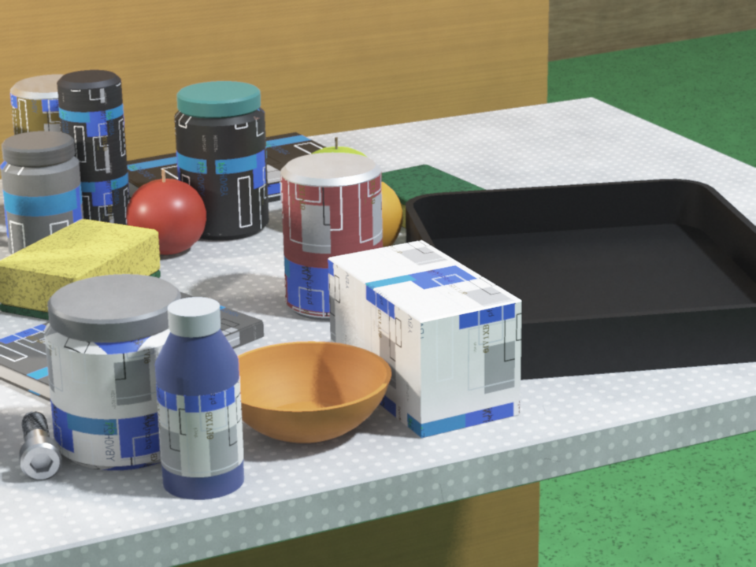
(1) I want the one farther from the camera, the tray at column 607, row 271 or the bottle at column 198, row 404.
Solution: tray
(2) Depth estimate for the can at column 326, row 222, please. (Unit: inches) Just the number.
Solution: 49.3
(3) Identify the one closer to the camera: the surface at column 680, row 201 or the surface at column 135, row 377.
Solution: surface at column 135, row 377
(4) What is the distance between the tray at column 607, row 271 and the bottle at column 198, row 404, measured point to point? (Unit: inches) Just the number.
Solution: 18.4
